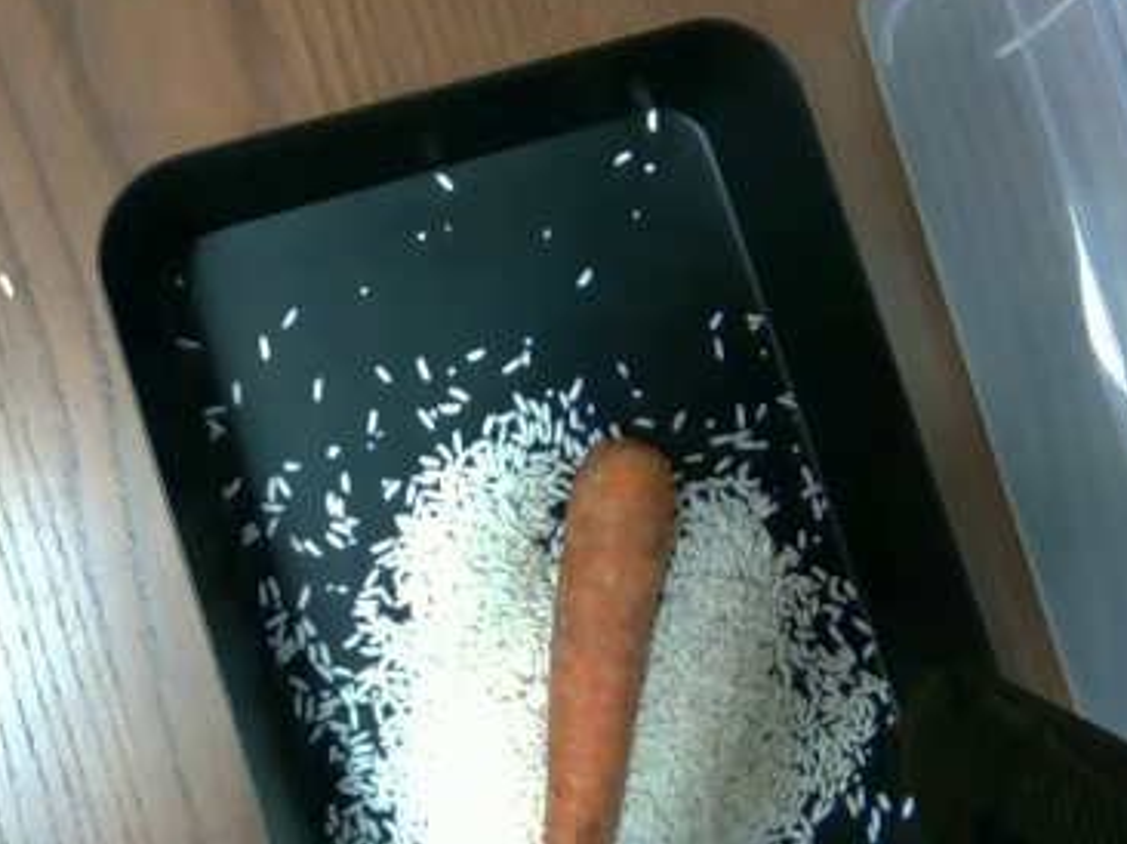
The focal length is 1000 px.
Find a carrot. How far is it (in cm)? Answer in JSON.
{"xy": [623, 491], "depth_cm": 25.9}
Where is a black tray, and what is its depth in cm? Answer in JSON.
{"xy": [300, 214], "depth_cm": 28.1}
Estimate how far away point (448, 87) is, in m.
0.258
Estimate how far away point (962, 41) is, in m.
0.264
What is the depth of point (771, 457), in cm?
29.2
